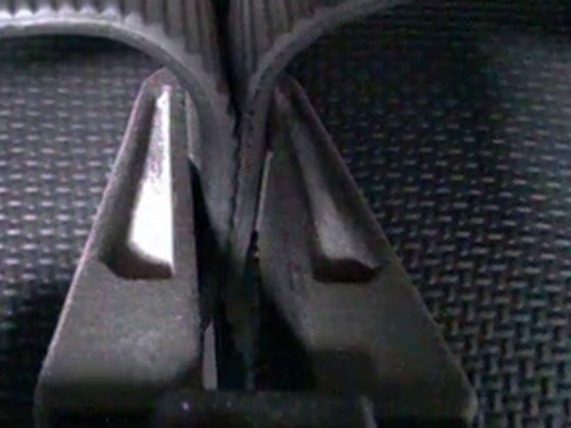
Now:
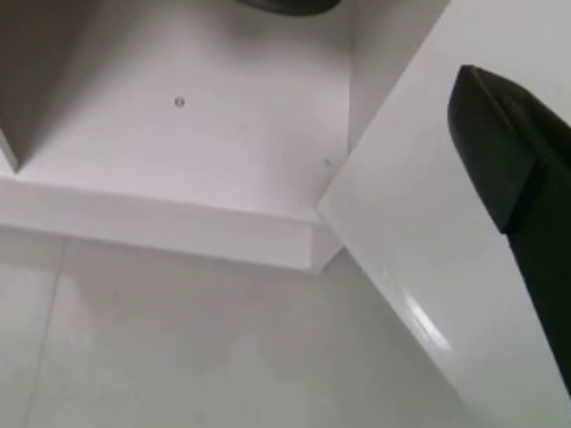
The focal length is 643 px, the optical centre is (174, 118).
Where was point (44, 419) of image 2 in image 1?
out of view
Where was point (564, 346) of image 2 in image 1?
on the gripper
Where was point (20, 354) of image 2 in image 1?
out of view
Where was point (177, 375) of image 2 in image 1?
out of view
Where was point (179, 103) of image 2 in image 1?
out of view
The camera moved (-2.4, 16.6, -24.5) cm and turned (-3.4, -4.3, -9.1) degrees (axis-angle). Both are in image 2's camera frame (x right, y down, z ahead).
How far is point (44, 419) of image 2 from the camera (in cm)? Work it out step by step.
Same point in image 1: out of view, so can't triangulate
Depth by eye ≈ 47.2 cm
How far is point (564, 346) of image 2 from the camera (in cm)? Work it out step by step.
Same point in image 1: it moves with the camera, so can't triangulate
Depth by eye ≈ 9.2 cm
